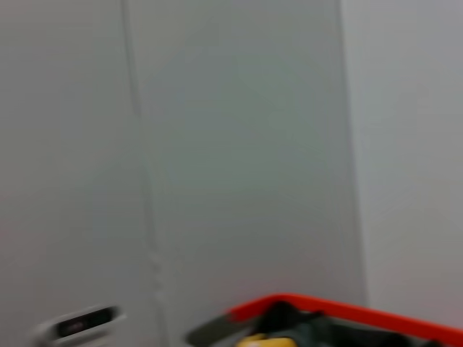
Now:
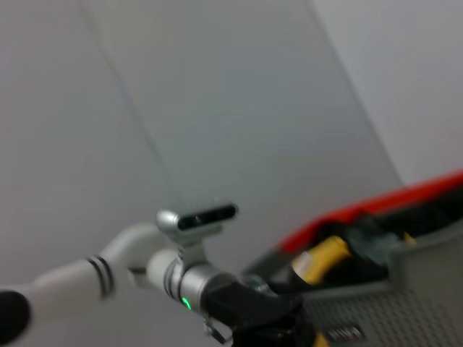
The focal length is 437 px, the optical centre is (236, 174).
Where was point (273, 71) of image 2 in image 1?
[289, 136]
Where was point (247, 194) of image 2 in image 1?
[218, 247]
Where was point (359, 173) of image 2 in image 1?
[331, 264]
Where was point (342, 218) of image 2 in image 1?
[299, 306]
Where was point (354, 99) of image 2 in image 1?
[355, 191]
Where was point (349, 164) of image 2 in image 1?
[326, 252]
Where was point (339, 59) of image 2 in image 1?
[356, 148]
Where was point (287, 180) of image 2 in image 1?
[261, 246]
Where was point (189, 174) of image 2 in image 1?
[169, 207]
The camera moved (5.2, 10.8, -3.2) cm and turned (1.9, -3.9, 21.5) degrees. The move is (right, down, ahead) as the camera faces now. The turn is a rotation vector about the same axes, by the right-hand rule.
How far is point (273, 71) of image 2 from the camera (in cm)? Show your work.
In image 1: (289, 136)
Lens distortion: small
Without the rotation = (289, 136) rotated by (-1.9, 3.9, -21.5) degrees = (303, 128)
Shift in y = 128 - 71 = 57 px
Pixels from centre = 128 - 174 = -46 px
Depth = (focal length * move down - pixels from centre * move ahead) / shift = (437 * 10.8 - (-46) * (-3.2)) / 57 = (4719.6 - 147.2) / 57 = 4572.4 / 57 = 80.2 cm
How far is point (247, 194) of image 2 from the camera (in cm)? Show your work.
In image 1: (218, 247)
Lens distortion: small
Without the rotation = (218, 247) rotated by (-1.9, 3.9, -21.5) degrees = (278, 258)
Shift in y = 258 - 194 = 64 px
Pixels from centre = 258 - 174 = 84 px
Depth = (focal length * move down - pixels from centre * move ahead) / shift = (437 * 10.8 - 84 * (-3.2)) / 64 = (4719.6 - (-268.8)) / 64 = 4988.4 / 64 = 77.9 cm
